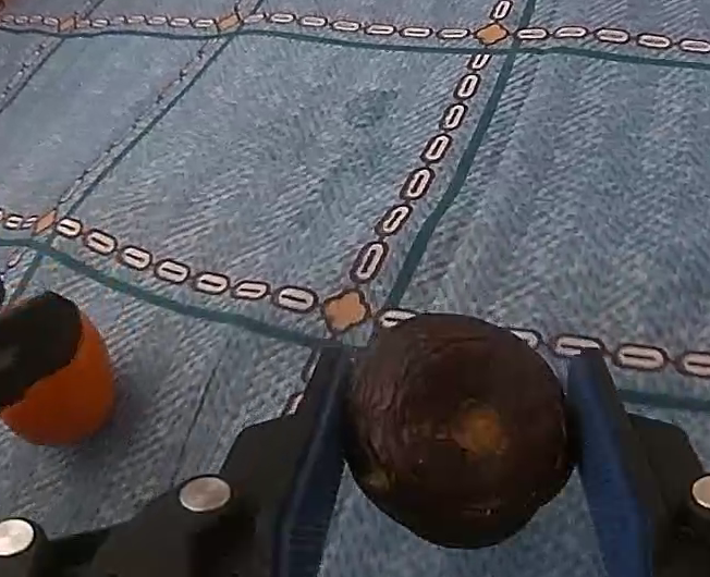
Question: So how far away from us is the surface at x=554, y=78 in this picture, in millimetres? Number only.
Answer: 216

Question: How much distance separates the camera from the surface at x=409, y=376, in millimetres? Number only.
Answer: 108

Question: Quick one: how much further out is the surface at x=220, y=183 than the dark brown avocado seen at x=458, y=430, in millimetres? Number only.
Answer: 124

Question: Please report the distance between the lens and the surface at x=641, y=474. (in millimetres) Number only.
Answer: 79

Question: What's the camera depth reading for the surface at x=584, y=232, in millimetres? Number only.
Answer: 178

